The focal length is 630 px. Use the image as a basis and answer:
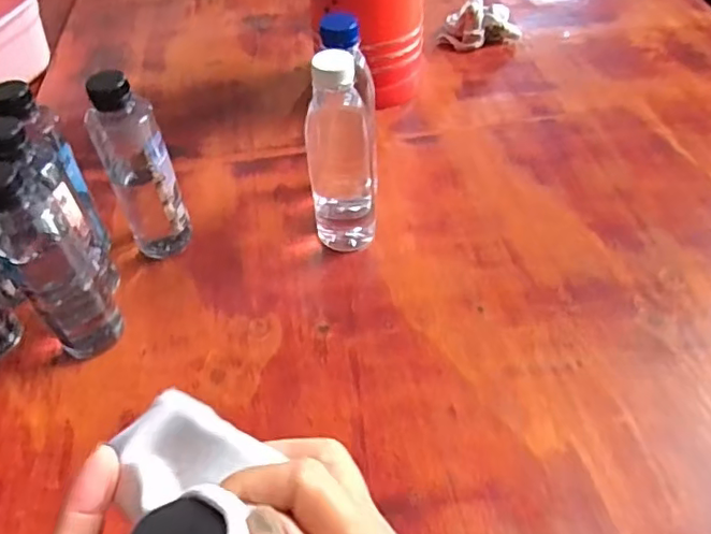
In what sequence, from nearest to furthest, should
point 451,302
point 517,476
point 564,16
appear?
point 517,476 < point 451,302 < point 564,16

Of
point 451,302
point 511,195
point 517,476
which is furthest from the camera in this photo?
point 511,195

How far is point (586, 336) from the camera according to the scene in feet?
1.664

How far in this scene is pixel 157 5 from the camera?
0.953 metres

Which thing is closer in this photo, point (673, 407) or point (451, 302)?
point (673, 407)

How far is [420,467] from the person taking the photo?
44.1 centimetres

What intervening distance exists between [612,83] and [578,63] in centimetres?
5.9

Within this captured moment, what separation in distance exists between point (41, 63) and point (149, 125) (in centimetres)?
44.3

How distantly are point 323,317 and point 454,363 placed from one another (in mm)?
116

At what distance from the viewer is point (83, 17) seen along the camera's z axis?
950 millimetres

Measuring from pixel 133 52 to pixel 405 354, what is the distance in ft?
2.042

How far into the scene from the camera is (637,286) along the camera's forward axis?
53.9 cm

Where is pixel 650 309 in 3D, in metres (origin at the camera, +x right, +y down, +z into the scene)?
(0.242, 0.035, 0.522)

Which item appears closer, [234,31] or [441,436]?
[441,436]

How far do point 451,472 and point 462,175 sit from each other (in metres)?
0.319

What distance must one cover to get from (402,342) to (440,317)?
0.041m

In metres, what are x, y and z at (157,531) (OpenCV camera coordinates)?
(-0.061, 0.082, 0.193)

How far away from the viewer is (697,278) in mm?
542

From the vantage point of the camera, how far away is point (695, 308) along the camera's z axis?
0.520m

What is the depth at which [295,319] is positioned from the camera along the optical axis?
1.747ft

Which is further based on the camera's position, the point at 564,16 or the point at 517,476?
the point at 564,16

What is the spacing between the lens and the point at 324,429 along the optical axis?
465mm

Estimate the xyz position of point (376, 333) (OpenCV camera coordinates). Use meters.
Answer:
(0.017, 0.055, 0.518)
